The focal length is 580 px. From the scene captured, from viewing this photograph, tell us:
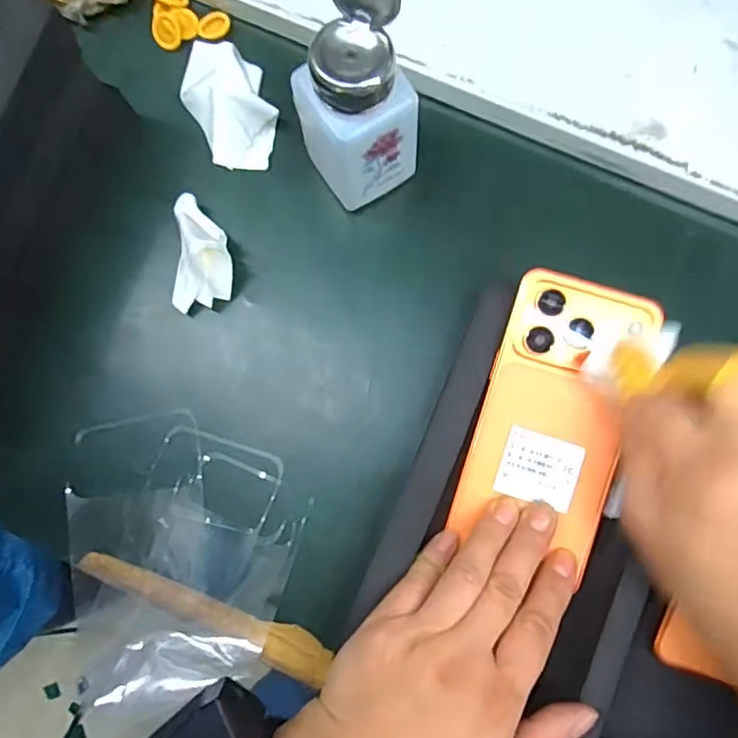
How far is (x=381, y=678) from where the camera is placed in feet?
0.868

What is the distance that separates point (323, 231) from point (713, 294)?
0.238 meters

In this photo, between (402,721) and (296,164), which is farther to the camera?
(296,164)

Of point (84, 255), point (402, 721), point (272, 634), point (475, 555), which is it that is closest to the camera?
point (402, 721)

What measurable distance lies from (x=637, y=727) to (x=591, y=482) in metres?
0.131

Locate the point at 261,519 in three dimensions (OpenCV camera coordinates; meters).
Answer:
(-0.061, 0.086, 0.334)

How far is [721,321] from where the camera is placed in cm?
34.1

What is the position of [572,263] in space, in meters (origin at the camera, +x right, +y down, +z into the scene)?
(0.125, -0.065, 0.355)

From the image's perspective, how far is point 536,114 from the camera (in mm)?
347

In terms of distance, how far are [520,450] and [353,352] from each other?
0.371 ft

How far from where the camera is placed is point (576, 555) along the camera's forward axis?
0.305m

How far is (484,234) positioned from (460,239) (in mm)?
15

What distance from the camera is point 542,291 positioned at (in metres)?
0.303

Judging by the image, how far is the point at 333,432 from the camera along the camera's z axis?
13.45 inches

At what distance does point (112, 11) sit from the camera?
0.389m

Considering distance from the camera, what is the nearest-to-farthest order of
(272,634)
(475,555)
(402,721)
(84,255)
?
(402,721) < (475,555) < (272,634) < (84,255)

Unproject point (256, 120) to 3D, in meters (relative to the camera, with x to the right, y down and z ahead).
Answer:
(-0.070, -0.156, 0.364)

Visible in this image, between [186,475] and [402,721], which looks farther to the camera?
[186,475]

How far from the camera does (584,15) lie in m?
0.361

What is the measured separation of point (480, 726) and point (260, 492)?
0.535 feet

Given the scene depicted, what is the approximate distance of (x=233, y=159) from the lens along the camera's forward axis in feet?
1.201

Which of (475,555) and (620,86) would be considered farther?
(620,86)

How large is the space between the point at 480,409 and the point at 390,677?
0.137m
